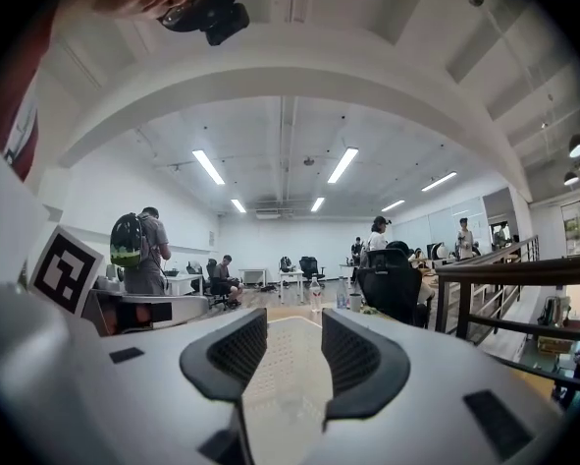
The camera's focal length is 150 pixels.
1. Pick the farther one: the point at (317, 124) or the basket at (290, 366).
the point at (317, 124)
2. From where this photo was taken, how far away is the point at (302, 183)? Roughly is fine.
4.8 m
3. If I'm looking through this camera, how far away is the point at (326, 155)? Roughly is fine.
3.5 m
4. How far is the point at (293, 333) from where the picture was taken? Roughly is fine.
0.3 m
